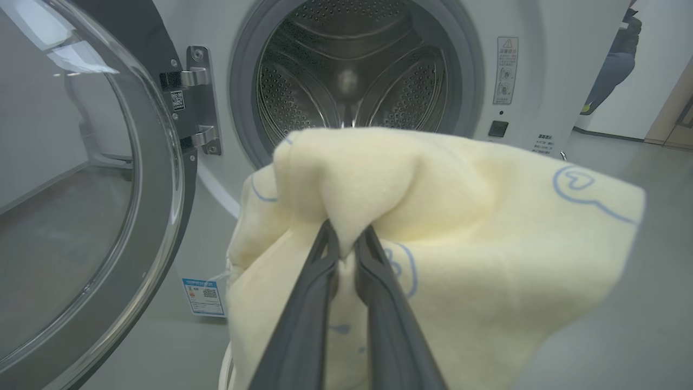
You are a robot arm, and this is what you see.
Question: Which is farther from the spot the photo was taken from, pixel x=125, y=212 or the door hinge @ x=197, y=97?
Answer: The door hinge @ x=197, y=97

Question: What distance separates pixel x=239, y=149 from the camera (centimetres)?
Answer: 37.7 centimetres

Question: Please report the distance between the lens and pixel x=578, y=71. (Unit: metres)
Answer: 0.312 metres

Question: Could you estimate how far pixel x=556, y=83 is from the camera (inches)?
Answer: 12.5 inches

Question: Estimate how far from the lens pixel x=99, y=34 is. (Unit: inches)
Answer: 7.0 inches

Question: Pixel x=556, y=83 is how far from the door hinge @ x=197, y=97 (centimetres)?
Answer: 45.1 centimetres

